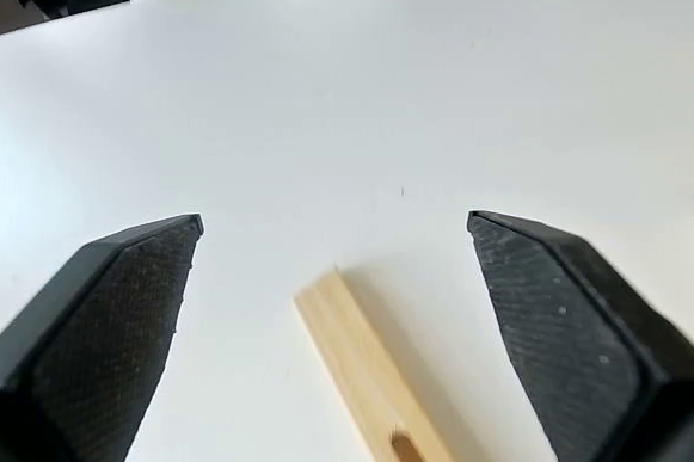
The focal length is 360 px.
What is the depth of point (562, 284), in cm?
6.3
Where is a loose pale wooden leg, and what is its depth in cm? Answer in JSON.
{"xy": [364, 368], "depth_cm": 19.0}
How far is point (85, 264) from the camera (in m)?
0.065
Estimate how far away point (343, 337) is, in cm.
20.3
